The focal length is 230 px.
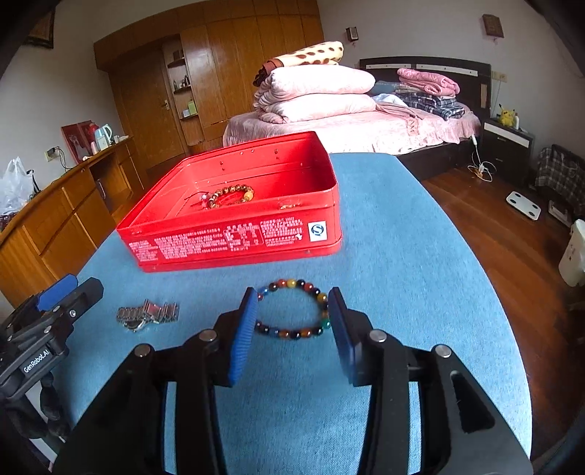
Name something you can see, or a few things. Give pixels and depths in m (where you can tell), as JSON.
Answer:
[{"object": "multicolour bead bracelet", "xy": [294, 309]}, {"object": "blue table", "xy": [420, 274], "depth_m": 0.172}]

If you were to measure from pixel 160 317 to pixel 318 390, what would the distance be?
149 millimetres

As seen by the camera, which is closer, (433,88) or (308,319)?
(308,319)

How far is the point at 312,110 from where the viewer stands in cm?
102.0

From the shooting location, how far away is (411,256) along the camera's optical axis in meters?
0.19

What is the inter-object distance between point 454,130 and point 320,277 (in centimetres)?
173.4

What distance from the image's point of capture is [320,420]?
3.97 inches

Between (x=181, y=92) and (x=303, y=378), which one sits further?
(x=181, y=92)

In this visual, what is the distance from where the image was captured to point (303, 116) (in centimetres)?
102.3

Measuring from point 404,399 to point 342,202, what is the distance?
0.25 m

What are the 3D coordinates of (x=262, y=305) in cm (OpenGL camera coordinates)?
(-2.5, -5.3, -17.7)

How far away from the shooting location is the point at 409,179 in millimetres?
311

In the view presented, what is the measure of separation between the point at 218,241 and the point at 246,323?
0.408 feet

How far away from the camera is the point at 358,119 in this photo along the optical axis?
1.01 meters

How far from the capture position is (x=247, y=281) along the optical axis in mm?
202

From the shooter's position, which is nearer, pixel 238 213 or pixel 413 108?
pixel 238 213

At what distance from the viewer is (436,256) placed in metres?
0.18

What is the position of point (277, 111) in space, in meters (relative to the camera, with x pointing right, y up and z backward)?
(-0.083, 0.686, -1.059)
